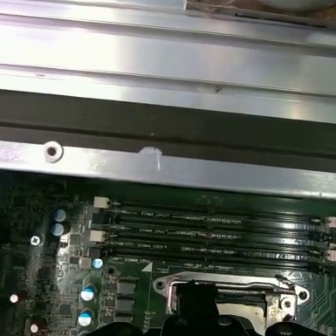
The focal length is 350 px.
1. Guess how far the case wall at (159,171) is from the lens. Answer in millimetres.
82 millimetres
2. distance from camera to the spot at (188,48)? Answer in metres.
0.272 metres
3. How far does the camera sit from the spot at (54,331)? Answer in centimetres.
22.0 centimetres
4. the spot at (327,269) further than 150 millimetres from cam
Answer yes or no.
Yes
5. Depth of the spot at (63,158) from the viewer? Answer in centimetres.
8.2 centimetres
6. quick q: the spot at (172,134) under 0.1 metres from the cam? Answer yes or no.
Yes
